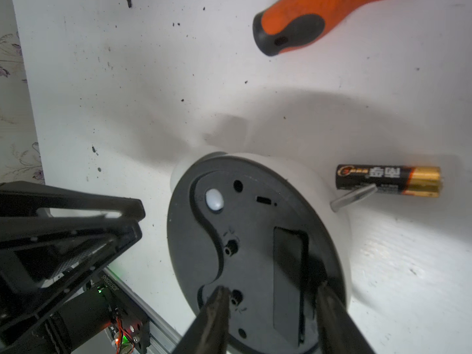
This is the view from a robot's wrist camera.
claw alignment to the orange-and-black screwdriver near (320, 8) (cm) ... 2 right, 11 up
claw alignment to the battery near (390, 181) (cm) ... 6 right, 3 up
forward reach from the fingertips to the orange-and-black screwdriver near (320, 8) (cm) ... 7
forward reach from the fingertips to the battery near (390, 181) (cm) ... 4
